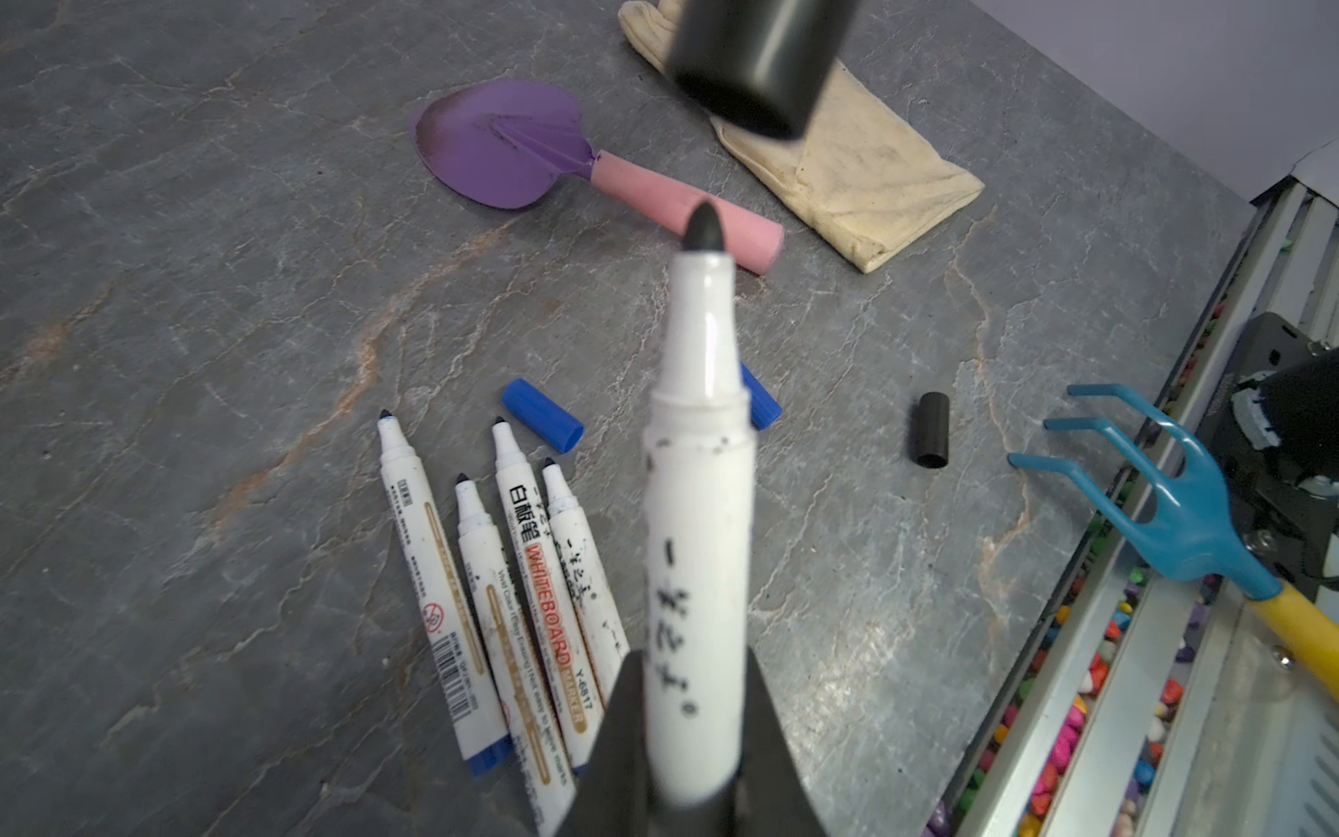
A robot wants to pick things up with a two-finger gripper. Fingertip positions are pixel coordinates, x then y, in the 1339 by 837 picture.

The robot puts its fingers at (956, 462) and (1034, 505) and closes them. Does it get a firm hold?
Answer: No

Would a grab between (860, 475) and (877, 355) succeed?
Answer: No

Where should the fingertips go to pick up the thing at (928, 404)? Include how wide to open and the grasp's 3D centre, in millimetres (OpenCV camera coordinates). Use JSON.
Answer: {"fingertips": [[891, 423], [957, 442]], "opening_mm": 35, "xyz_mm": [121, 10, 233]}

